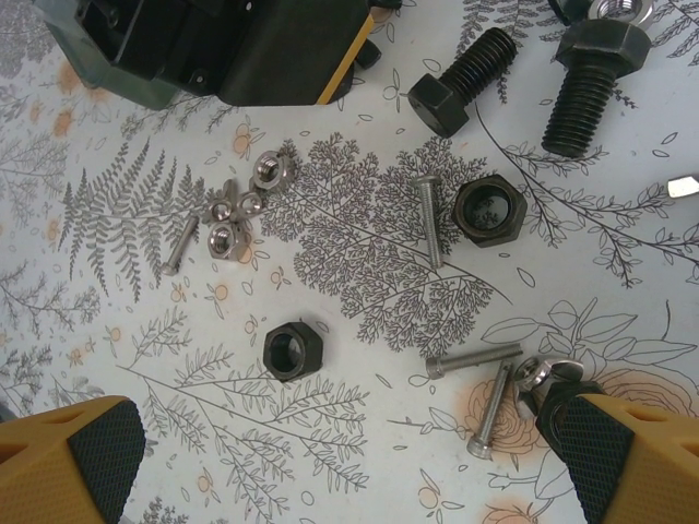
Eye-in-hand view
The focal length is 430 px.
Where does the slim silver screw near 478,448 sit, left or right, with respect to the gripper?

Right

Up-down offset from the TCP line to the slim silver screw near 478,448, per the wrist camera, in cm?

Down 5.3 centimeters

Tell the distance of the fingers tips to the black nut near 292,357. In cm, please.

10.9 centimeters

